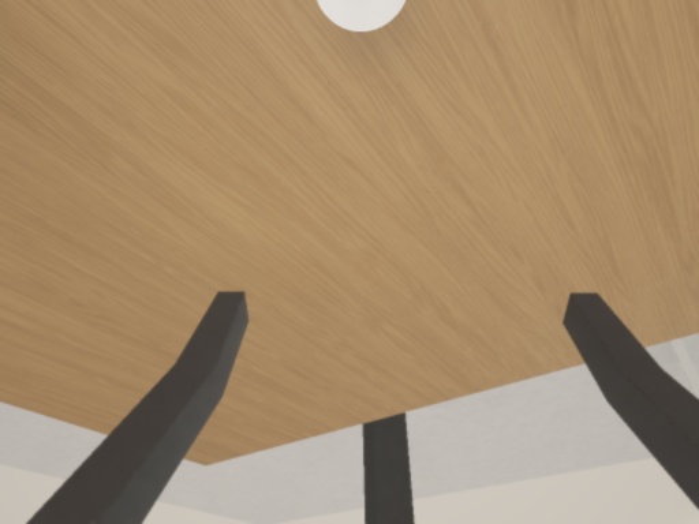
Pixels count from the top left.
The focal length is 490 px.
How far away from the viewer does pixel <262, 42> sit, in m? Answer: Approximately 0.332 m
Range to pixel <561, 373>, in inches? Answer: Approximately 104.8 in
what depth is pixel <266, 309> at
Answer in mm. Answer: Approximately 586 mm
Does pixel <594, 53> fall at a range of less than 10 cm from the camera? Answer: No
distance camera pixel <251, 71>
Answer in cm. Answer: Approximately 34.8 cm
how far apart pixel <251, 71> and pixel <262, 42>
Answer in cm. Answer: Approximately 2.3 cm
